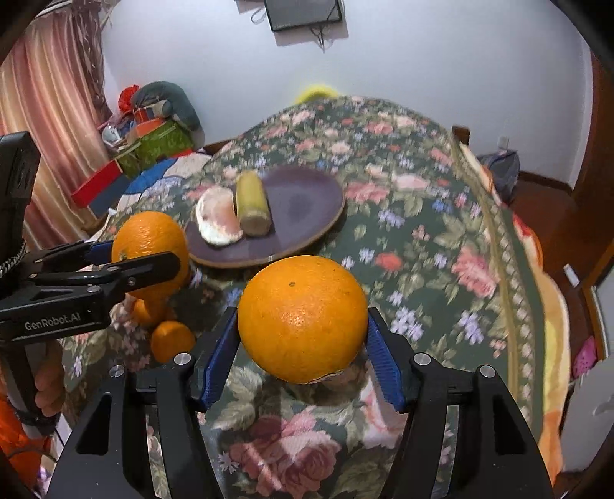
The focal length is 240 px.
> Estimate the distance between the camera and pixel 165,216. (in meters)
0.153
> Which one is less deep in the scene, pixel 482,215 or pixel 319,385?
pixel 319,385
> quick q: pixel 172,116 farther from cam than pixel 158,197? Answer yes or no.
yes
> Pixel 448,208 is how far from the camera in meters?
0.236
> Can you measure pixel 165,216 to pixel 319,385 in meters?
0.157
> How far away does pixel 135,266 sit from the point where this was shot in meters?
0.116
